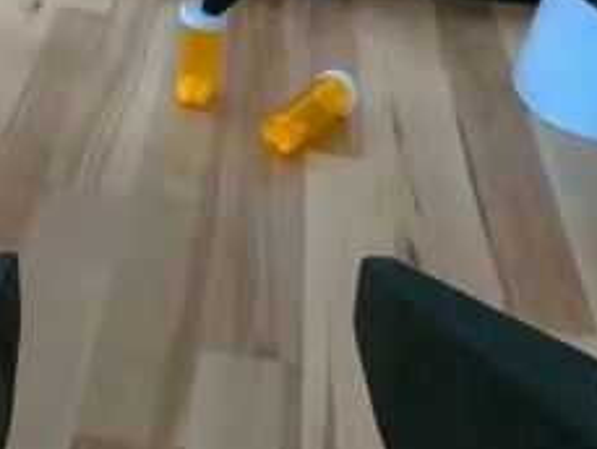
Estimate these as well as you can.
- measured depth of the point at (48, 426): 329 millimetres
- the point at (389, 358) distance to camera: 102 millimetres
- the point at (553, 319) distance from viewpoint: 426 millimetres
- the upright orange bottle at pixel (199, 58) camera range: 469 millimetres
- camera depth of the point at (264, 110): 502 millimetres
